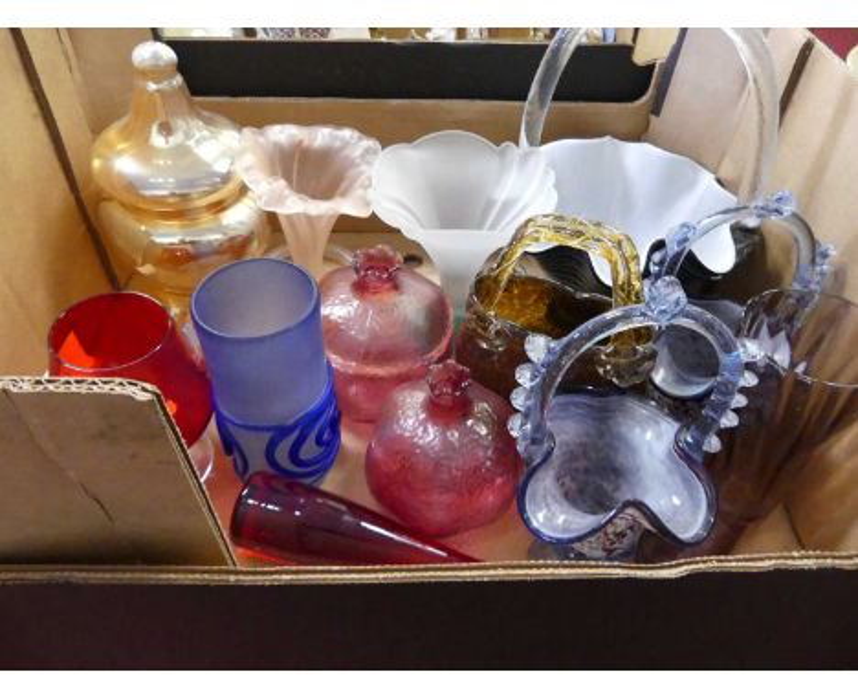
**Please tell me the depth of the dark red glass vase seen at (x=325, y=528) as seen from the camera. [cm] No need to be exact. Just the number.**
79

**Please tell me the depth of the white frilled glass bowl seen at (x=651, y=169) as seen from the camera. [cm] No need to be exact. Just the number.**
98

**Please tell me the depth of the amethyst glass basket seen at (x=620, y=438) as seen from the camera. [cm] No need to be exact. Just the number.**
84

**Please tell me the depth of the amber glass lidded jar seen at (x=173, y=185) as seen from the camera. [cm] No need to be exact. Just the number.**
92

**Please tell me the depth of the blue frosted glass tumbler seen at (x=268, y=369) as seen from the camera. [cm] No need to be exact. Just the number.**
77

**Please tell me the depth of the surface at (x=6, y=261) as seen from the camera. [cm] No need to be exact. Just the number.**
84

